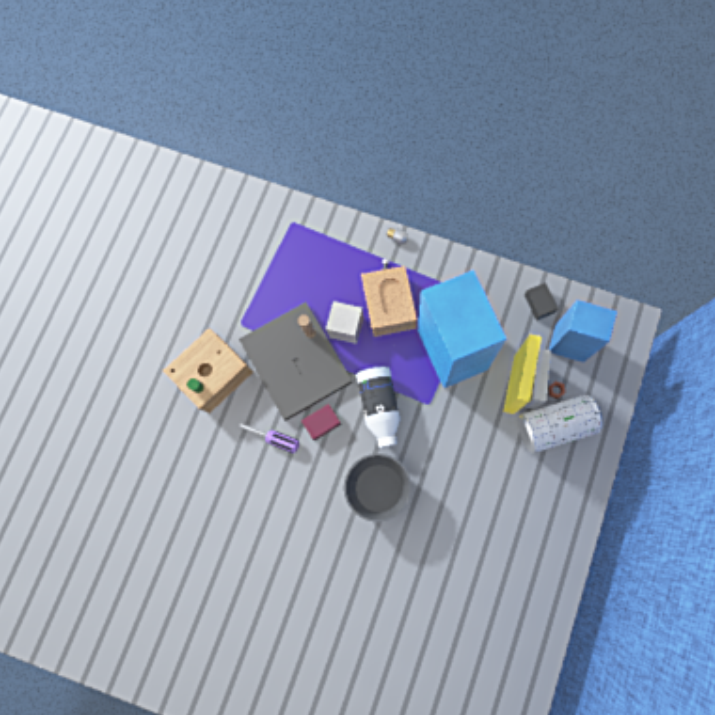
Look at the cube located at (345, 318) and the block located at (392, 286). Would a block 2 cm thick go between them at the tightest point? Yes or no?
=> No.
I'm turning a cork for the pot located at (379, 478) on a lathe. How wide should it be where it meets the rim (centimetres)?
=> 10 cm.
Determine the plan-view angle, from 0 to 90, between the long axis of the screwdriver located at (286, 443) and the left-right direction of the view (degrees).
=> 22 deg.
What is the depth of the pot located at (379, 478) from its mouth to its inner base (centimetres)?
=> 6 cm.
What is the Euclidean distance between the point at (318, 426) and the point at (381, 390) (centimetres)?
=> 12 cm.
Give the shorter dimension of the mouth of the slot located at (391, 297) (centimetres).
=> 4 cm.
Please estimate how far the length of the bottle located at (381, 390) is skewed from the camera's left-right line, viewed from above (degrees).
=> 79 deg.
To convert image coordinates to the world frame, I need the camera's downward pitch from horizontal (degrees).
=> 74 deg.
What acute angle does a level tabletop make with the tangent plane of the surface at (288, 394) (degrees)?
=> 0 deg.
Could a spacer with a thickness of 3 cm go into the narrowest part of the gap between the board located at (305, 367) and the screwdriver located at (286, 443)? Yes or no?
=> No.
